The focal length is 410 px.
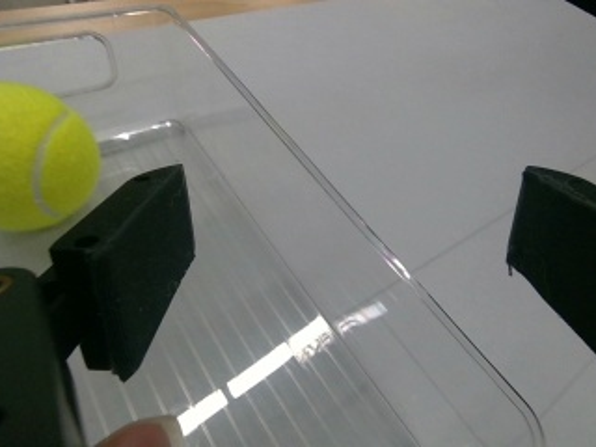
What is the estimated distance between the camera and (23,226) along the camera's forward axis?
186 mm

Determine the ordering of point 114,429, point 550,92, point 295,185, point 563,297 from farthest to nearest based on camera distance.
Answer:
1. point 550,92
2. point 295,185
3. point 114,429
4. point 563,297

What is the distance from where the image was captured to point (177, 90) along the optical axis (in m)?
0.299

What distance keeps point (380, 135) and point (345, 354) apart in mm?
172

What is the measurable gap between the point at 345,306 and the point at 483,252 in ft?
0.323

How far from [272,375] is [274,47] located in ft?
0.937

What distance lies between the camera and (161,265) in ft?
0.289

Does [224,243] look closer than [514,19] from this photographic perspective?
Yes

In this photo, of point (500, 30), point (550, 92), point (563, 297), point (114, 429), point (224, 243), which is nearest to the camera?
point (563, 297)

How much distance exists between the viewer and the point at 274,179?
255 mm

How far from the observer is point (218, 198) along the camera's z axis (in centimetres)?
24.1

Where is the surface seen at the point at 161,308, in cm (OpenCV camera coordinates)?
(-2.9, 1.8, 8.8)

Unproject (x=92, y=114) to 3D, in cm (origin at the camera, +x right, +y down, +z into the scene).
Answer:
(-13.3, -7.1, 27.0)

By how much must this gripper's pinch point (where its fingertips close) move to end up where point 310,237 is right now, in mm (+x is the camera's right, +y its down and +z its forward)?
(-5, 12, 122)

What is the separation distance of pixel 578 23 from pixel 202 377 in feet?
2.102

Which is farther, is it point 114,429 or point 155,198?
point 114,429

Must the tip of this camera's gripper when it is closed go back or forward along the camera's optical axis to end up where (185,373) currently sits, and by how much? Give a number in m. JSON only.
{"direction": "forward", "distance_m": 0.067}

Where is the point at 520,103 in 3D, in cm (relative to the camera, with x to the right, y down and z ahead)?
(20.5, -11.1, 35.7)

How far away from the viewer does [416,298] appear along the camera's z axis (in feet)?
0.694

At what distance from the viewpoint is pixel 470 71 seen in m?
0.380

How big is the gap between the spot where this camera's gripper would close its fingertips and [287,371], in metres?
0.102

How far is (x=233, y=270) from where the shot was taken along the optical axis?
0.211 m

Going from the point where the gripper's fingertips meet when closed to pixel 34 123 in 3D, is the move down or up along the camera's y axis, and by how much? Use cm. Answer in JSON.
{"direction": "up", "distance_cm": 3.7}

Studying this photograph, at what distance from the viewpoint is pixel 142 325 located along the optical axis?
80 millimetres

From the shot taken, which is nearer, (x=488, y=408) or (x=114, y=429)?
(x=114, y=429)

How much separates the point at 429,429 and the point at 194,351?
0.108 meters

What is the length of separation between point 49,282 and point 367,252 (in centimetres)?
17.5
